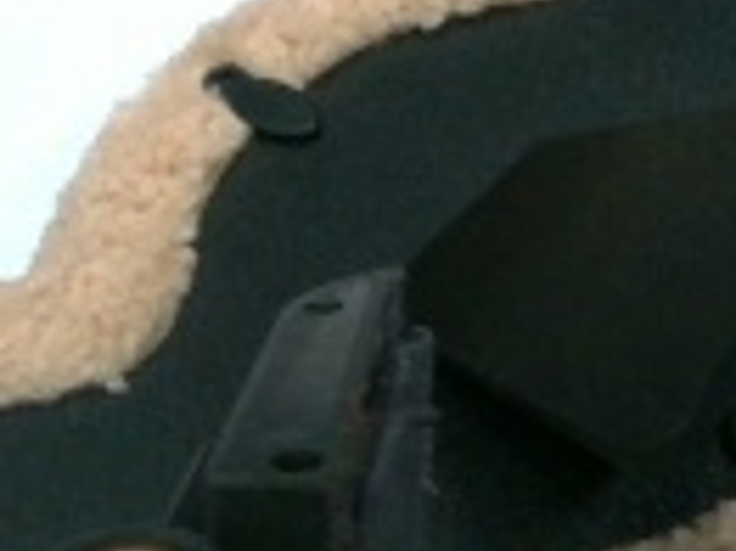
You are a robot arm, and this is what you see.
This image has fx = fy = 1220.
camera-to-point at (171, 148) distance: 0.180 m
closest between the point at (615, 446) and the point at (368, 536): the point at (368, 536)
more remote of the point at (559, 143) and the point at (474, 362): the point at (559, 143)
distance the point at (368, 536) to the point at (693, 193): 0.061 m
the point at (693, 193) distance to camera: 0.125 m
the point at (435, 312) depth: 0.150 m
